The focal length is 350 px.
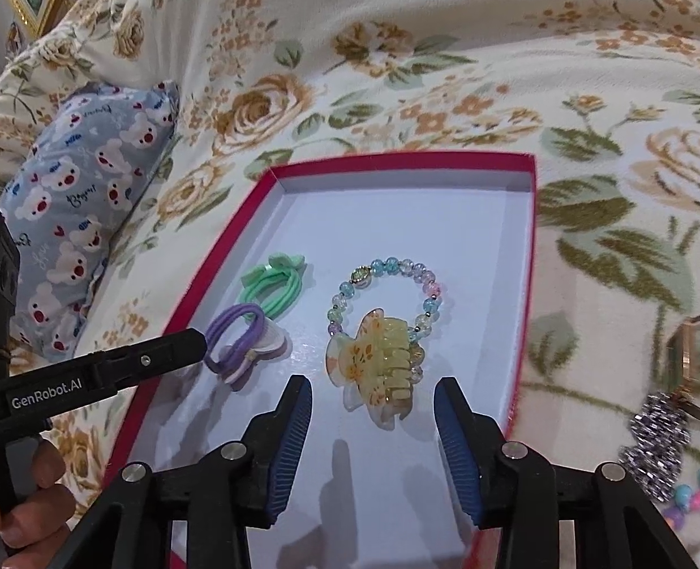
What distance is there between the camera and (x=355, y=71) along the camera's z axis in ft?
1.273

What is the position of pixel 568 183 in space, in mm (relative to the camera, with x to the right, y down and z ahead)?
(144, -68, 192)

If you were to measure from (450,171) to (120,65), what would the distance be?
77.9 cm

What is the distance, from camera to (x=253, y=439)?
0.274 ft

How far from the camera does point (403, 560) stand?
0.373 ft

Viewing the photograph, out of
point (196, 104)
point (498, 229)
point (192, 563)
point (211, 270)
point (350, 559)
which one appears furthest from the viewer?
point (196, 104)

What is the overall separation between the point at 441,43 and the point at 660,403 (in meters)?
0.427

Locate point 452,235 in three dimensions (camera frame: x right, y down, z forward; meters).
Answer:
(0.062, -0.030, 0.204)

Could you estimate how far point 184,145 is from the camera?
0.538 meters

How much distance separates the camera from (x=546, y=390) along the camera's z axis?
0.439 ft

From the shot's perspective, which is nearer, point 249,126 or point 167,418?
point 167,418

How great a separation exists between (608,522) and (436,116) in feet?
1.092

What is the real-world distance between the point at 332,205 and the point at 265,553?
0.779 feet

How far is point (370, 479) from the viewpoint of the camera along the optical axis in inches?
5.58

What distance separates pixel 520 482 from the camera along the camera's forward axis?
62mm

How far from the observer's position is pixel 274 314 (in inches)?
8.68

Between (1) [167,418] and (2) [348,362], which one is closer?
(2) [348,362]

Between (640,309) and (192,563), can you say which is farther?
(640,309)

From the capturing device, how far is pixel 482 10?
29.2 centimetres

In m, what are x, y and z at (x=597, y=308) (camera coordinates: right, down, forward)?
(0.125, 0.012, 0.144)

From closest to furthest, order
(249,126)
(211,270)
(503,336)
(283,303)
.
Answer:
(503,336)
(283,303)
(211,270)
(249,126)

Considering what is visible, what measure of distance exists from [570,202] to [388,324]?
0.476 ft

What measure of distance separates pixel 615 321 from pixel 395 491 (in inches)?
5.28
